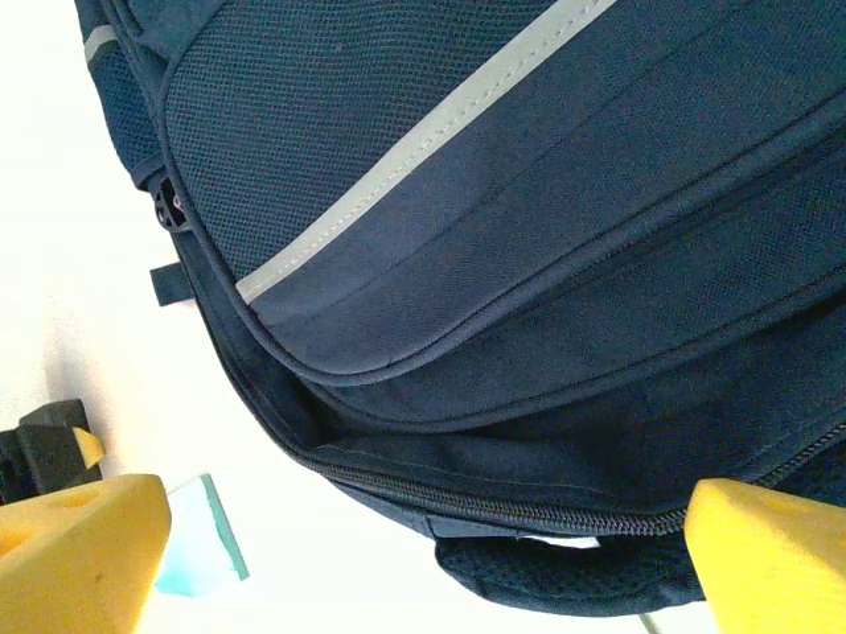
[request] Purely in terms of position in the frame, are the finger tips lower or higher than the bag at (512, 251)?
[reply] lower
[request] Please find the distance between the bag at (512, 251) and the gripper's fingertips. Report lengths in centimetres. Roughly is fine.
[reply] 8
